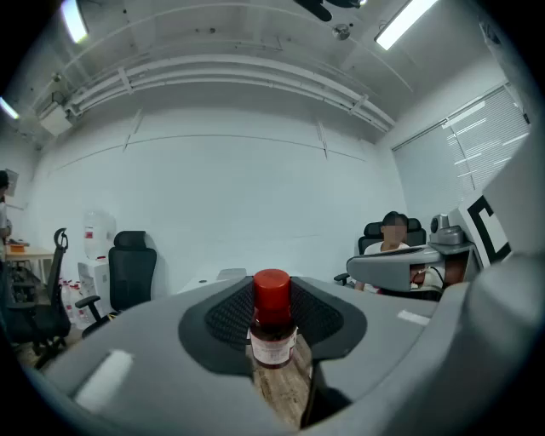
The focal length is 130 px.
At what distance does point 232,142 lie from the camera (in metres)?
1.214

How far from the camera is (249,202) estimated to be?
116.5 cm

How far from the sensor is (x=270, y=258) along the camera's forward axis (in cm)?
113.2

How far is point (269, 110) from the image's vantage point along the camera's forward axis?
1.425m

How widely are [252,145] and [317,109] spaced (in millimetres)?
1454

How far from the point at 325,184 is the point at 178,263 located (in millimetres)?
1714

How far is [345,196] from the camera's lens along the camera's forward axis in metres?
1.490

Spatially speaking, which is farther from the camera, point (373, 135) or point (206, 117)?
point (373, 135)

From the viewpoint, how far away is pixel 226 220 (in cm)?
108.7

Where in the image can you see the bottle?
(272, 323)

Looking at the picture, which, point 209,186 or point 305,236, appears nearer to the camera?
point 209,186

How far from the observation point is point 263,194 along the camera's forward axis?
1212 millimetres

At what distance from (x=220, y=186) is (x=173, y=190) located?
0.451m

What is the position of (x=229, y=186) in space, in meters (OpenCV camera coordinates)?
(-0.393, -0.272, 1.138)

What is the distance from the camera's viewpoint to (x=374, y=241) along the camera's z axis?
1.273 metres

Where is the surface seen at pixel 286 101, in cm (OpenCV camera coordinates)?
(21.7, -172.4, 154.5)

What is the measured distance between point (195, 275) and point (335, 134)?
8.269 feet

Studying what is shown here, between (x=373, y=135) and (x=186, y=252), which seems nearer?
(x=186, y=252)
